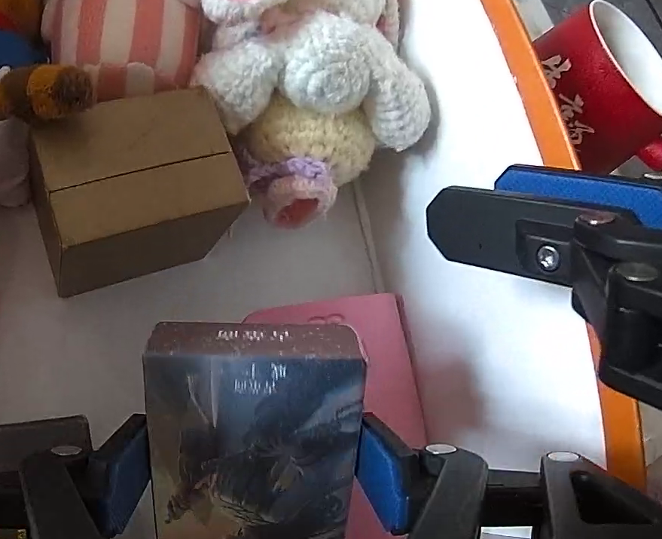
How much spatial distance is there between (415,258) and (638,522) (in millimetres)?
161

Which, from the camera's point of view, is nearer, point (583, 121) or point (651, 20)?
point (583, 121)

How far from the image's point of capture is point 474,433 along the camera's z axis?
20.0 cm

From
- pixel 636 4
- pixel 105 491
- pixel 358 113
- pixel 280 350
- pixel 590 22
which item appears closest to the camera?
pixel 105 491

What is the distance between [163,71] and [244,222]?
7.5 centimetres

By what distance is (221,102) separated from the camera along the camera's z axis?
17.4cm

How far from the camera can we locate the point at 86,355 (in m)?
0.183

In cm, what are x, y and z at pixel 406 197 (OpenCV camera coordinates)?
(3.1, -2.9, 22.8)

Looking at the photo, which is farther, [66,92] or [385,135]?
[385,135]

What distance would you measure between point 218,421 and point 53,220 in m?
0.071

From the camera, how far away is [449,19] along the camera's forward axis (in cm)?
19.1

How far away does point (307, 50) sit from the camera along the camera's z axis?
16.8 centimetres

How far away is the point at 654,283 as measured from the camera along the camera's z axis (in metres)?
0.072

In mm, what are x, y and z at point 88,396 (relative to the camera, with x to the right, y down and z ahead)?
(-84, 44, 180)

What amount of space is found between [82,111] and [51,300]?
0.257 feet

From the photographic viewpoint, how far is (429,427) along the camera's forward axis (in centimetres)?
22.2

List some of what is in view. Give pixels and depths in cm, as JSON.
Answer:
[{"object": "dark card box", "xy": [252, 445], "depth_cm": 12.1}, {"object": "pink booklet", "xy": [380, 332], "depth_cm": 21.9}, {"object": "brown carton", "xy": [135, 188], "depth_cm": 15.0}, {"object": "crocheted rabbit", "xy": [316, 38], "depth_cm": 16.8}]

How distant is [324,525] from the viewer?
125 mm
